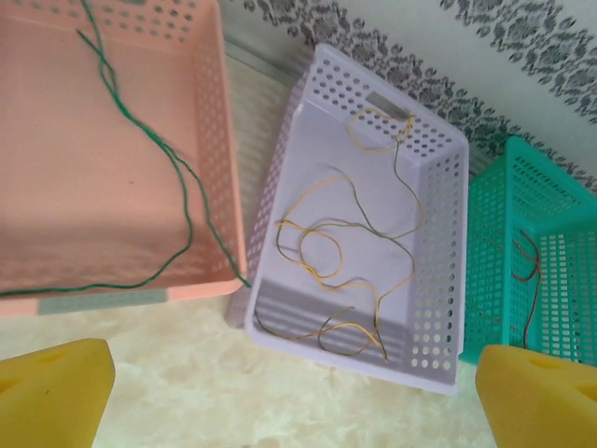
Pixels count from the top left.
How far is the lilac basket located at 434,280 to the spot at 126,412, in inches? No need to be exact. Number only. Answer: 14
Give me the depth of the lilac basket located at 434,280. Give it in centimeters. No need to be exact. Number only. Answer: 46
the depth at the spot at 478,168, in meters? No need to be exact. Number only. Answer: 0.65
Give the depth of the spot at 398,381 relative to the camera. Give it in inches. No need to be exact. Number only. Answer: 14
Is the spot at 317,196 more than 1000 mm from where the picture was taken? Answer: no
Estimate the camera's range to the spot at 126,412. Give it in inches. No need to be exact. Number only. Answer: 12
